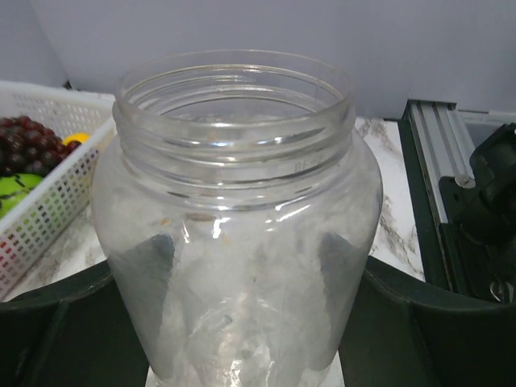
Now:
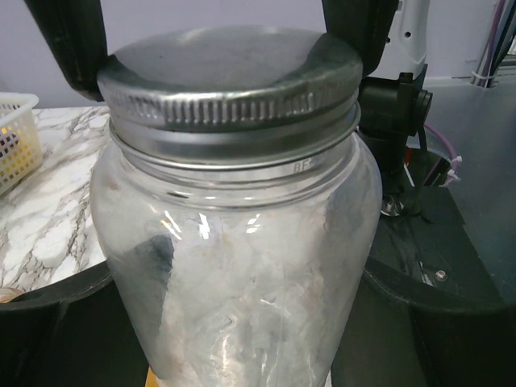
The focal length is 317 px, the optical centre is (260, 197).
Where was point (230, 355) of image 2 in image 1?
moved
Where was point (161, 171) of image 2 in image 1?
moved
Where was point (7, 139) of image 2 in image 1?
[91, 156]
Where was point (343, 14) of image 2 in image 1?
moved
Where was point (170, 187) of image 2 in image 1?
moved
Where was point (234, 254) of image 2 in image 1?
moved
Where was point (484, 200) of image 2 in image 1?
out of view
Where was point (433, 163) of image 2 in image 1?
out of view
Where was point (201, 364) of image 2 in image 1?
moved
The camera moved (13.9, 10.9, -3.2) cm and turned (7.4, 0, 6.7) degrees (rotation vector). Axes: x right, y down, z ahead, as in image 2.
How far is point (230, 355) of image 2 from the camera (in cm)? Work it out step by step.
In image 1: it moved, so can't triangulate
Estimated depth ≈ 6.9 cm
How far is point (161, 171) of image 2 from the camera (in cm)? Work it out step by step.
In image 1: it moved, so can't triangulate
Estimated depth ≈ 5.2 cm
